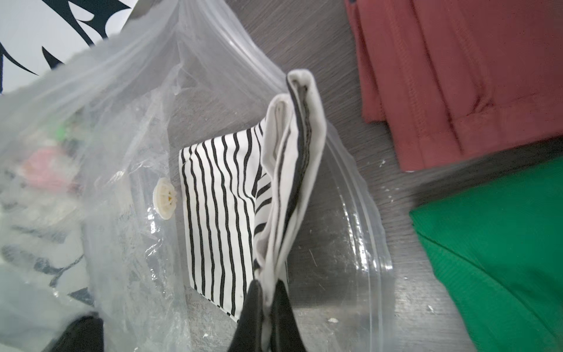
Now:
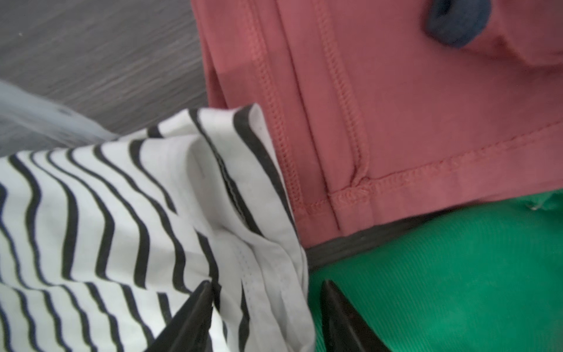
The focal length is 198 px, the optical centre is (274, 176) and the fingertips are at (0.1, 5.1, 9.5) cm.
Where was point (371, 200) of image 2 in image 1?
[495, 122]
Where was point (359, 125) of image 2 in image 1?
[481, 64]
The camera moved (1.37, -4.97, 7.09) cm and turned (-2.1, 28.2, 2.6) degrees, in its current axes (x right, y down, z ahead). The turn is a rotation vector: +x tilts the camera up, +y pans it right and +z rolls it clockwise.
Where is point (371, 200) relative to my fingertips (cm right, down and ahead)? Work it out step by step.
Same point in image 1: (495, 122)
Lens distortion: small
Without the rotation = (495, 122) rotated by (2.1, -28.2, -2.6) degrees = (345, 126)
Disparity in y = 126 - 200 = -74 px
Pixels from centre = 126 - 176 = -50 px
Depth = (focal length × move down - pixels from centre × move ahead) / disparity = (198 × (-4.97) - (-50) × 7.09) / (-74) = (-984.06 - (-354.5)) / (-74) = -629.56 / (-74) = 8.5 cm
Right of the camera = (x - centre x) × depth / focal length = (371 - 274) × 8.5 / 198 = 4.2 cm
Down from the camera = (y - centre y) × depth / focal length = (200 - 176) × 8.5 / 198 = 1.0 cm
Offset = (right, down, depth) - fingertips = (4.2, 1.0, 8.5) - (0.1, 5.1, 9.5) = (4.1, -4.1, -1.0) cm
If I closed now, would that point be between the fingertips? no
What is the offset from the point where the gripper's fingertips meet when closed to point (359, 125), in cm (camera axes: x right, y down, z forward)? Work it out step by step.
Same point in image 1: (481, 64)
Lens distortion: small, but non-square pixels can throw off triangulation
Estimated depth ≈ 8.5 cm
Right of the camera = (x - centre x) × depth / focal length = (359 - 274) × 8.5 / 198 = 3.6 cm
Down from the camera = (y - centre y) × depth / focal length = (125 - 176) × 8.5 / 198 = -2.2 cm
Offset = (right, down, depth) - fingertips = (3.6, -2.2, 8.5) - (0.1, 5.1, 9.5) = (3.5, -7.3, -1.0) cm
If I closed now, would that point be between the fingertips? no
